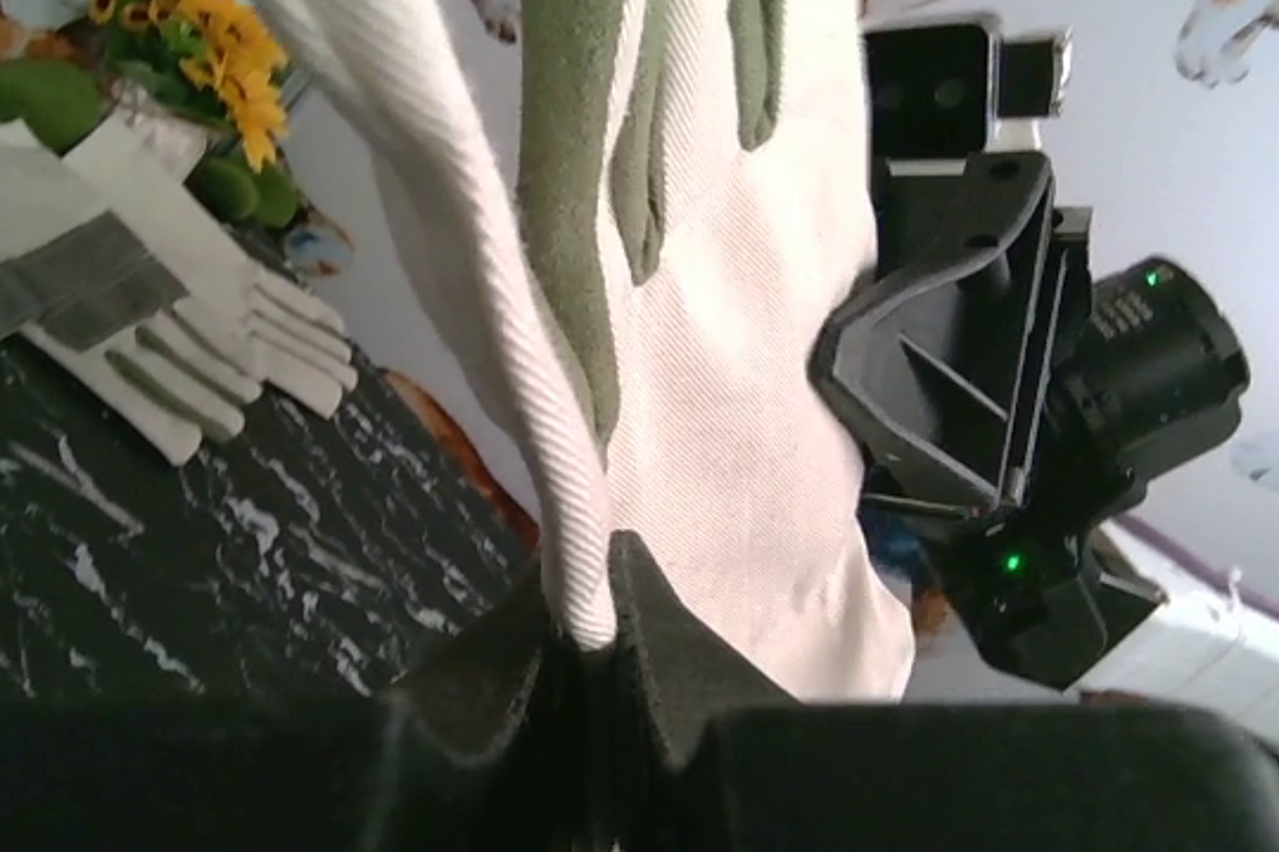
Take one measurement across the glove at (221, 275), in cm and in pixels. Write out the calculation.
Physical span: about 25.6 cm
Opposite edges: (77, 147), (348, 388)
Span in the image = sqrt((348 - 77)^2 + (388 - 147)^2) = 363 px
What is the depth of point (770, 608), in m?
0.183
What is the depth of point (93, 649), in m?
0.442
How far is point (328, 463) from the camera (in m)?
0.683
